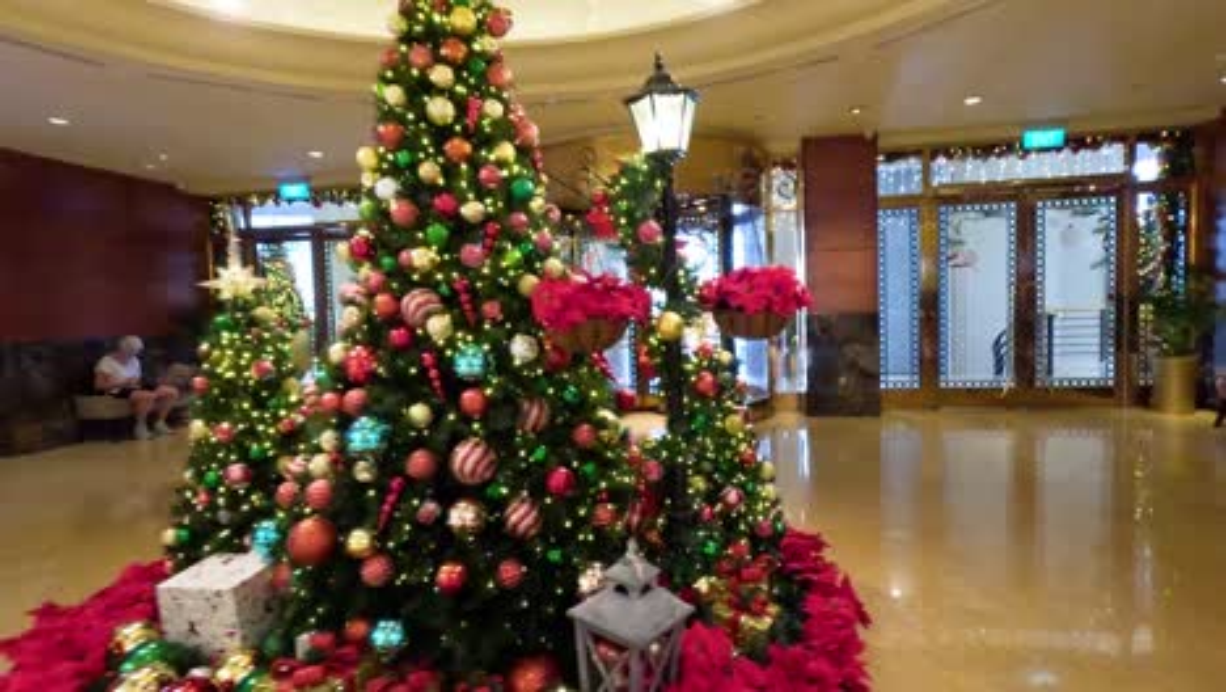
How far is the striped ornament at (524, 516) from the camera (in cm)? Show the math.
Edge pixels: (523, 494), (523, 539)
Real size ≈ 13.7 cm
Size in the image = 539 - 494 = 45 px
Focal length ≈ 710 px
Depth = focal length * real size / size in the image = 710 * 13.7 / 45 = 216.2 cm
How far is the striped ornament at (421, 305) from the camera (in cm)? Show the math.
Edge pixels: (404, 321), (436, 293)
Real size ≈ 13.2 cm
Size in the image = sqrt((436 - 404)^2 + (321 - 293)^2) = 43 px
Depth = focal length * real size / size in the image = 710 * 13.2 / 43 = 218.0 cm
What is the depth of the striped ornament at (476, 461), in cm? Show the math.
Edge pixels: (473, 437), (473, 485)
Real size ≈ 14.6 cm
Size in the image = 485 - 437 = 48 px
Depth = focal length * real size / size in the image = 710 * 14.6 / 48 = 216.0 cm
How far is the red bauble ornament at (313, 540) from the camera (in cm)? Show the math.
Edge pixels: (286, 541), (335, 541)
Real size ≈ 15.2 cm
Size in the image = 335 - 286 = 49 px
Depth = focal length * real size / size in the image = 710 * 15.2 / 49 = 220.2 cm
